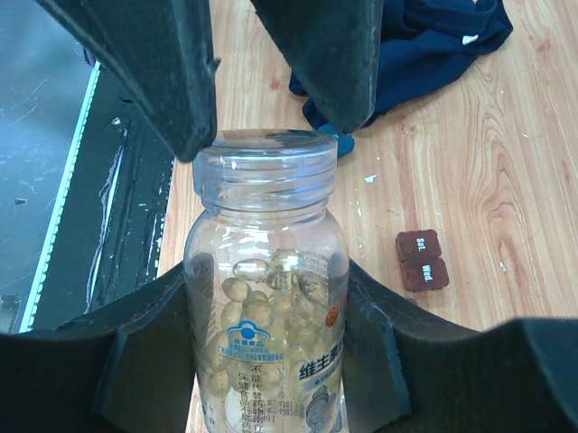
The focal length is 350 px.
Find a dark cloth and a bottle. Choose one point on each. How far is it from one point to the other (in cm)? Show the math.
Dark cloth: pixel (424, 54), depth ~ 39.0 cm
Bottle: pixel (267, 256), depth ~ 8.4 cm
Difference in the image plane ~ 24.7 cm
Depth difference = 39.0 - 8.4 = 30.6 cm
Straight-line distance = sqrt(difference in the image plane**2 + depth difference**2) = sqrt(24.7**2 + 30.6**2) = 39.3 cm
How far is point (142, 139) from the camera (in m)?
0.421
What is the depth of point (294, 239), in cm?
8.6
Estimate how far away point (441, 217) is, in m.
0.372
